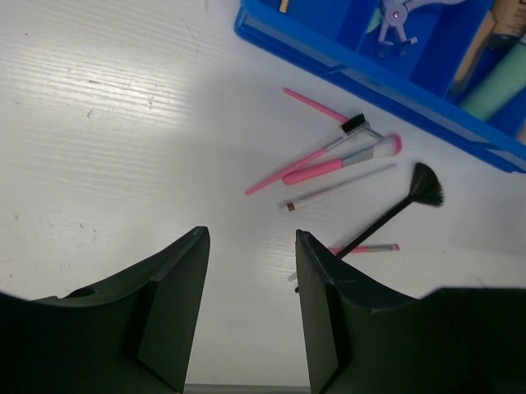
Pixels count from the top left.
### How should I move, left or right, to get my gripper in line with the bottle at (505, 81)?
Right

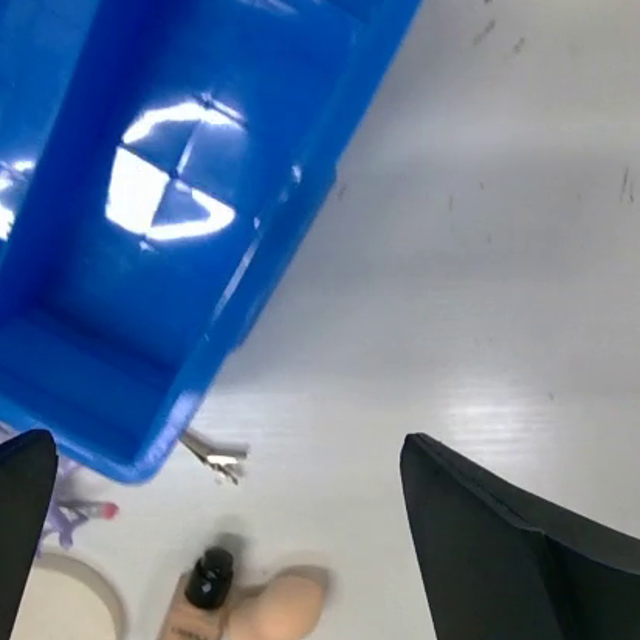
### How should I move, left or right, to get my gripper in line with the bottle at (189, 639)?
Left

